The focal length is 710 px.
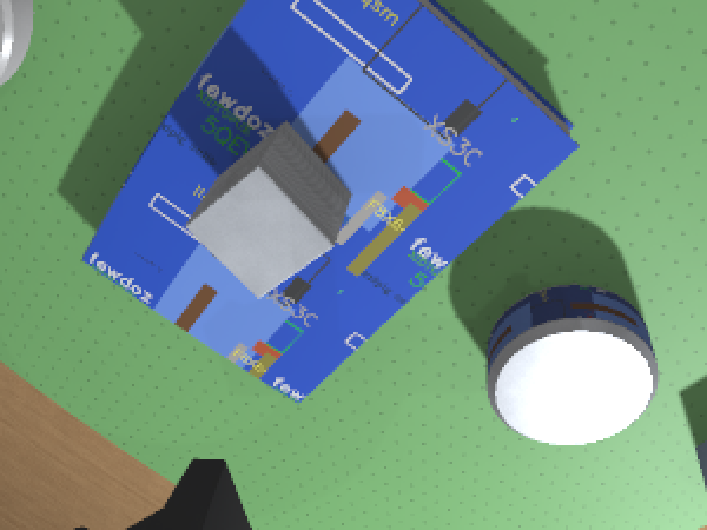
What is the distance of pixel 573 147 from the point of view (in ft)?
0.89

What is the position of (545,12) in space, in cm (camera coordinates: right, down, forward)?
(7.3, -10.2, 26.3)

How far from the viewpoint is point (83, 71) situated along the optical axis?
309 mm

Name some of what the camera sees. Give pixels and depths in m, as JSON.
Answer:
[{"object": "block", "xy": [272, 210], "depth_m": 0.259}, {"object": "book", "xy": [366, 121], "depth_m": 0.279}, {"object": "can", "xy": [571, 366], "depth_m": 0.315}]

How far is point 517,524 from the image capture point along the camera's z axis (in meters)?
0.44

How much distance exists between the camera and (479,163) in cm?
28.1

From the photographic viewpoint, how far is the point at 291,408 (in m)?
0.41

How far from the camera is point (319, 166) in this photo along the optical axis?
0.29 meters

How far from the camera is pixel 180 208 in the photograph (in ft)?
1.04

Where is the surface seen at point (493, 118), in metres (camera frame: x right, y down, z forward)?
(0.054, -0.058, 0.269)

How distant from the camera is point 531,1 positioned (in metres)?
0.26
